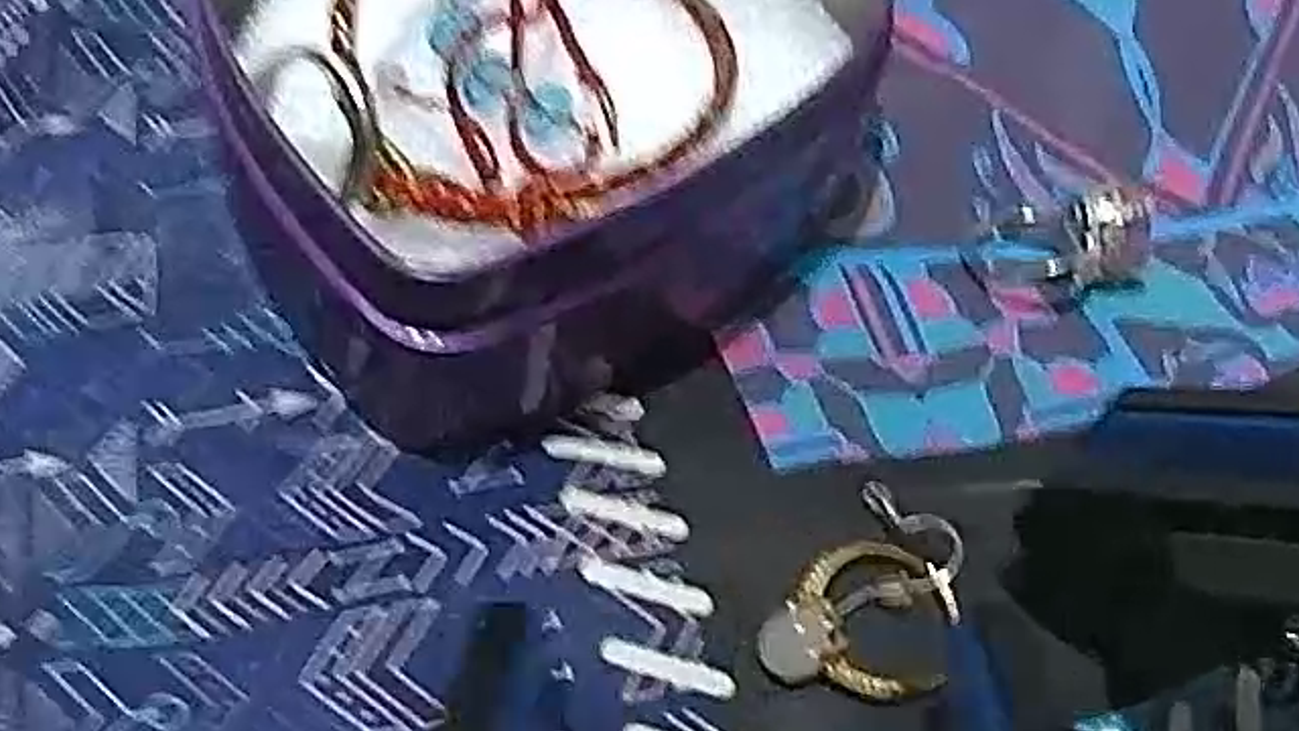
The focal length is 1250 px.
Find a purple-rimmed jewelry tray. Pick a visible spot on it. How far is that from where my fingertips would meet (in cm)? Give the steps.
Where the fingertips would meet: at (756, 653), depth ≈ 13.1 cm
Purple-rimmed jewelry tray: at (443, 360), depth ≈ 13.7 cm
Forward = object depth - fingertip depth = 13.7 - 13.1 = 0.6 cm
Right of the fingertips ≈ -3.5 cm
Down from the fingertips ≈ -3.1 cm
Distance = sqrt(forward^2 + right^2 + down^2) = sqrt(0.6^2 + (-3.5)^2 + (-3.1)^2) = 4.7 cm
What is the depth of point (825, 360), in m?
0.17
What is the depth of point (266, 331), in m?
0.16
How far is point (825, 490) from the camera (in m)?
0.15
